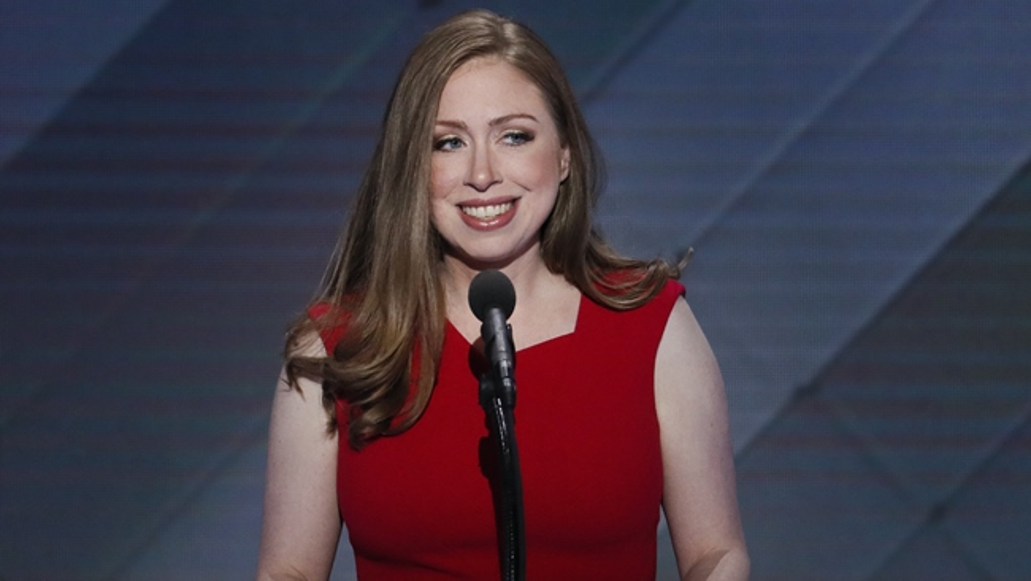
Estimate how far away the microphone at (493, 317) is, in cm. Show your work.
Opposite edges: (493, 269), (493, 394)
Real span across the view ≈ 10.7 cm
Apparent span = 394 - 269 = 125 px
Focal length ≈ 9980 px
Distance = focal length * real span / apparent span = 9980 * 10.7 / 125 = 854.3 cm
